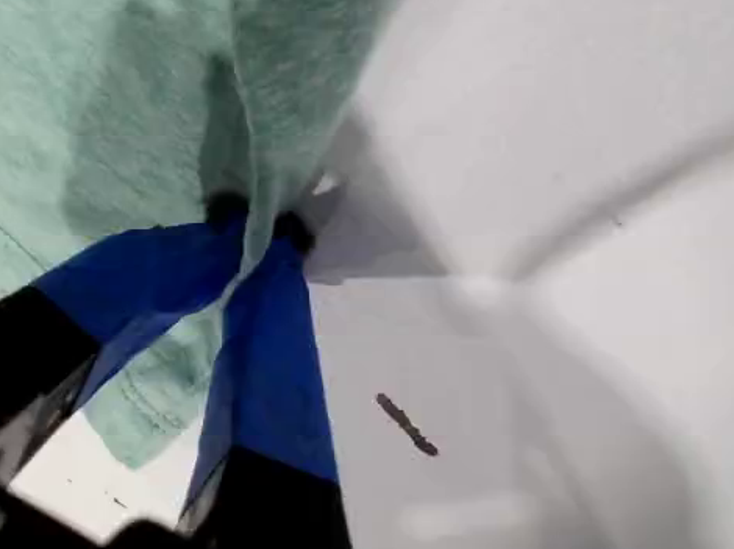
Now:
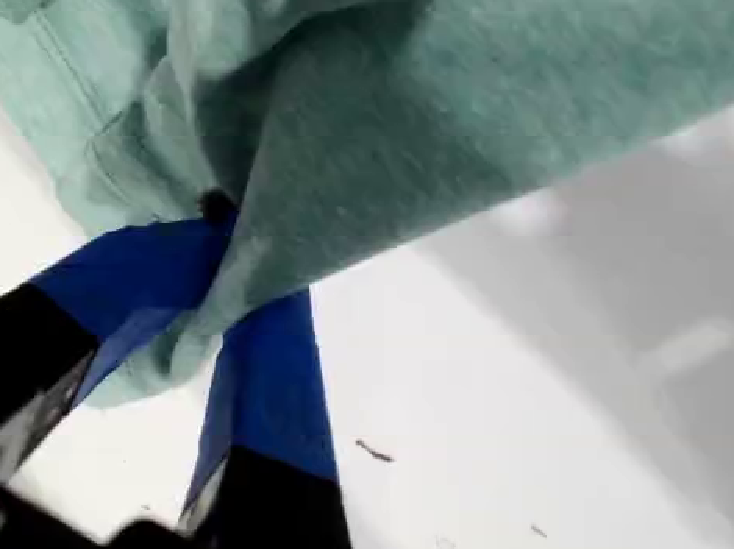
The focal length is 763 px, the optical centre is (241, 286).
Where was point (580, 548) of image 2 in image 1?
[66, 474]
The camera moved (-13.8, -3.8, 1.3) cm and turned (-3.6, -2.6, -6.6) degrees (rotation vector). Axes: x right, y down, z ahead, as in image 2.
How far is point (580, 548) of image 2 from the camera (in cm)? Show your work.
Same point in image 1: (66, 474)
Lens distortion: small
With the camera's turn undone = (66, 474) rotated by (3.6, 2.6, 6.6) degrees = (87, 404)
Parallax in x = 87 - 580 = -493 px
Pixels from centre = 87 - 241 = -154 px
Depth = (focal length * move right - pixels from centre * move ahead) / parallax = (763 * (-13.8) - (-154) * 1.3) / (-493) = (-10529.4 - (-200.2)) / (-493) = -10329.2 / (-493) = 21.0 cm
